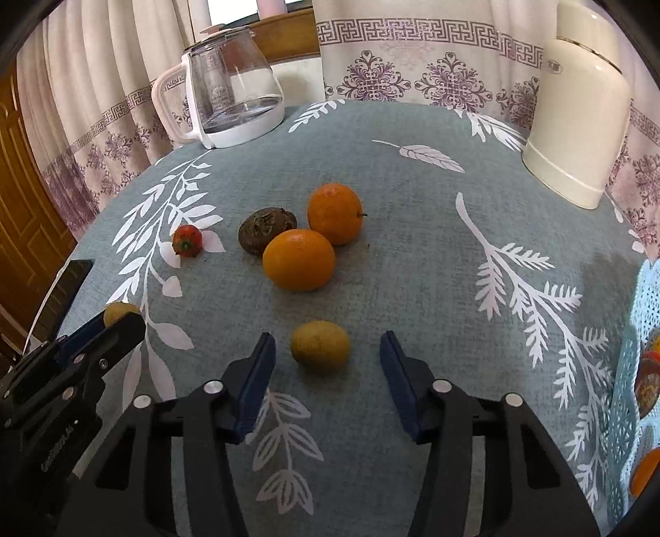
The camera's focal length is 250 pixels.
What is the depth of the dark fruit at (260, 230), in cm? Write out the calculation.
True size: about 4.0 cm
Edges: (241, 246), (286, 211)
Size in pixels = sqrt((286 - 241)^2 + (246 - 211)^2) = 57 px
Distance from the camera = focal length * true size / size in pixels = 250 * 4.0 / 57 = 17.5 cm
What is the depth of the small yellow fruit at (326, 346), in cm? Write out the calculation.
True size: about 2.8 cm
Edges: (291, 335), (349, 354)
Size in pixels = sqrt((349 - 291)^2 + (354 - 335)^2) = 61 px
Distance from the camera = focal length * true size / size in pixels = 250 * 2.8 / 61 = 11.5 cm
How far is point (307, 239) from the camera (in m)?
0.135
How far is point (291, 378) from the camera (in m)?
0.119
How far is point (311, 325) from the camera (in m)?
0.116
